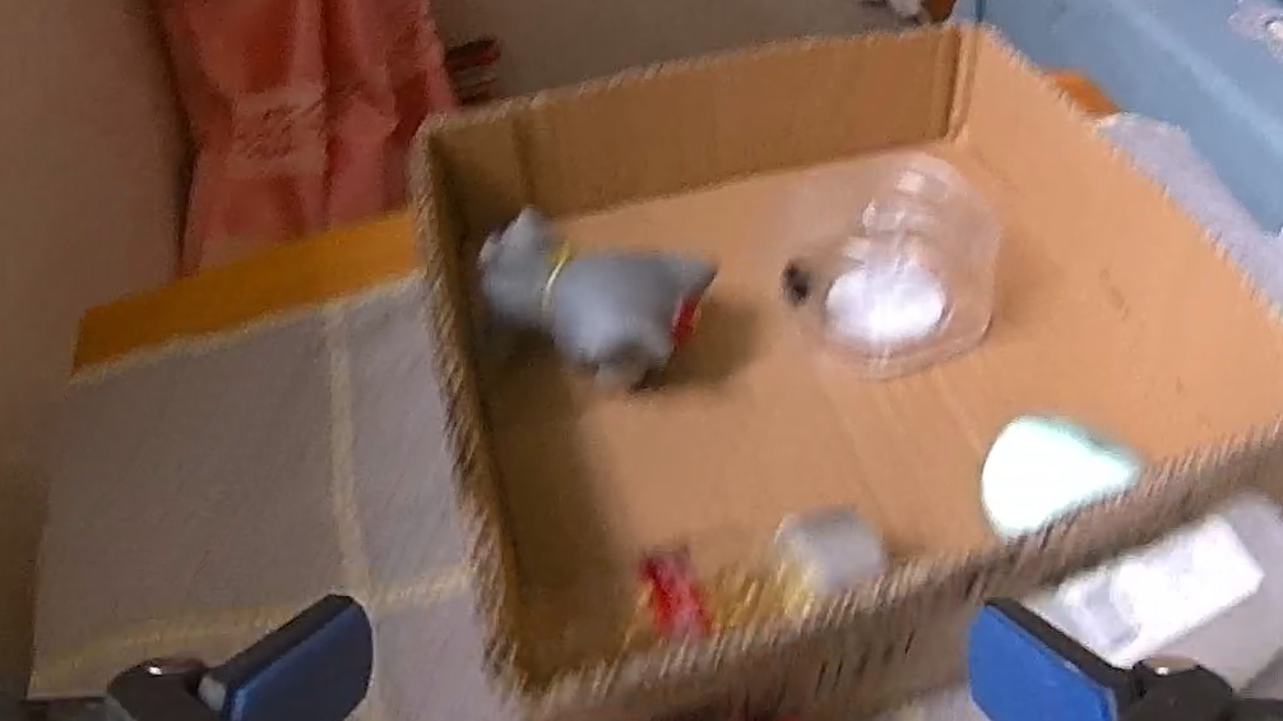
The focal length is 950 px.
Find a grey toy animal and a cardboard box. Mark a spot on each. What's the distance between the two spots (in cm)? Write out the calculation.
Grey toy animal: pixel (614, 310), depth ≈ 30.0 cm
Cardboard box: pixel (1124, 327), depth ≈ 33.6 cm
Difference in the image plane ≈ 19.2 cm
Depth difference = 33.6 − 30.0 = 3.6 cm
Total distance = √(difference in the image plane² + depth difference²) = √(19.2² + 3.6²) = 19.5 cm
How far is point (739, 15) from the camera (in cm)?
123.0
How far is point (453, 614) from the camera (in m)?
0.291
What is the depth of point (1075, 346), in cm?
33.3
